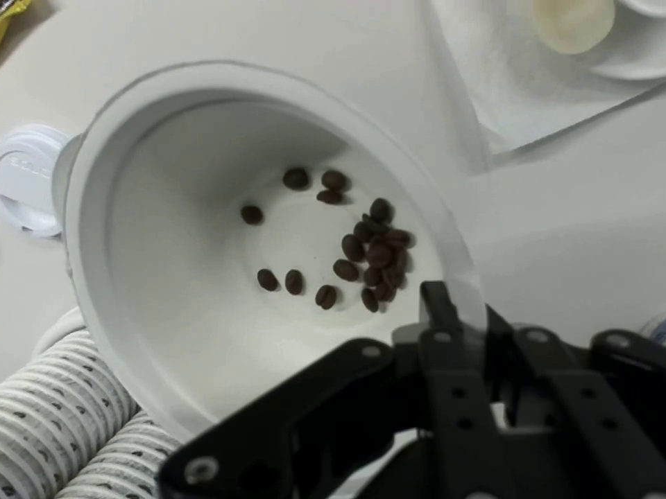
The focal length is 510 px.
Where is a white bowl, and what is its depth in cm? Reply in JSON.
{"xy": [195, 137], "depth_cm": 17.3}
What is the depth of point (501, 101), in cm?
30.2
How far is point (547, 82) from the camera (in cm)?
29.8
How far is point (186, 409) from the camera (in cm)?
20.3
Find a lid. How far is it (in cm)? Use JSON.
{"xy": [29, 146], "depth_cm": 38.0}
